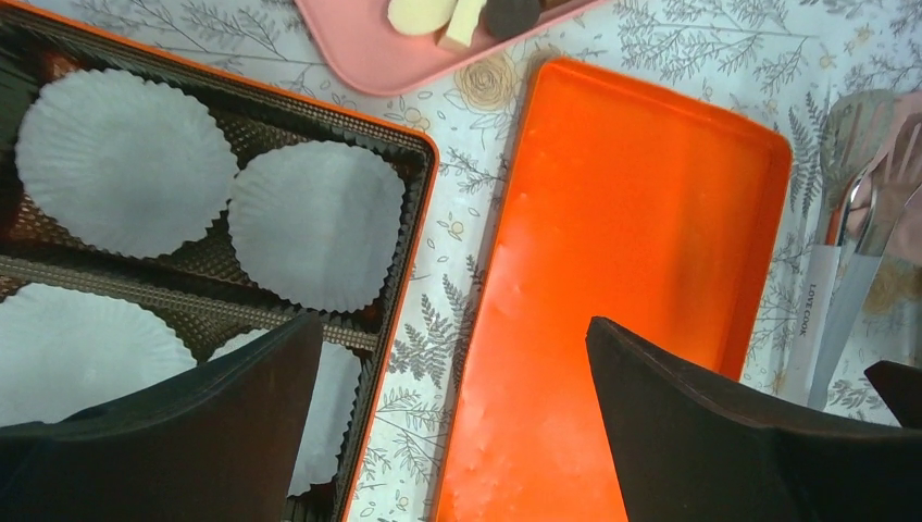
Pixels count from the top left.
(1) To approach the orange box at pixel 190,285, should a gripper at the image's centre head right or left in the picture? Format: JSON
Solution: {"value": "left"}
(2) Reading the photo right to left like a line of Arabic text, do you come to the orange box at pixel 190,285 before or after the photo's centre? Format: JSON
Solution: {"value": "after"}
